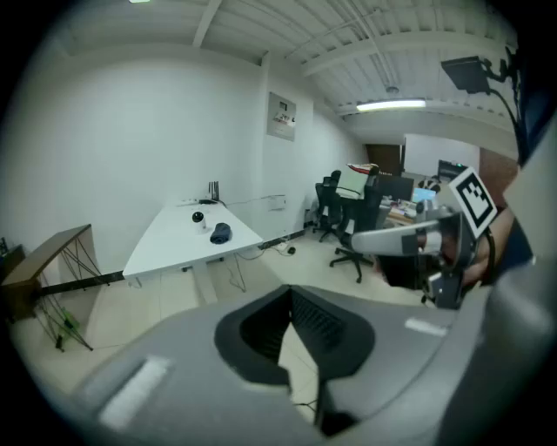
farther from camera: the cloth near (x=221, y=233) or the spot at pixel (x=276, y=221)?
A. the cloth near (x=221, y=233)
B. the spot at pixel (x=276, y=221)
B.
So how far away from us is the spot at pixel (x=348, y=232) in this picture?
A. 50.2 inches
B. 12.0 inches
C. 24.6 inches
A.
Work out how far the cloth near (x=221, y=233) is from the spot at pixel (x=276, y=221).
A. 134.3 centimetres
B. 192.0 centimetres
A.
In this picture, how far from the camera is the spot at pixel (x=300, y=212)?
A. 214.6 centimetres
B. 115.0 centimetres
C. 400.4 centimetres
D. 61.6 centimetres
A.
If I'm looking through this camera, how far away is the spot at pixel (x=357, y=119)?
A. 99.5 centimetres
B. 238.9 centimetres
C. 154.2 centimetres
B.
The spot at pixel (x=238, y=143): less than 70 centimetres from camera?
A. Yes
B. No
B.
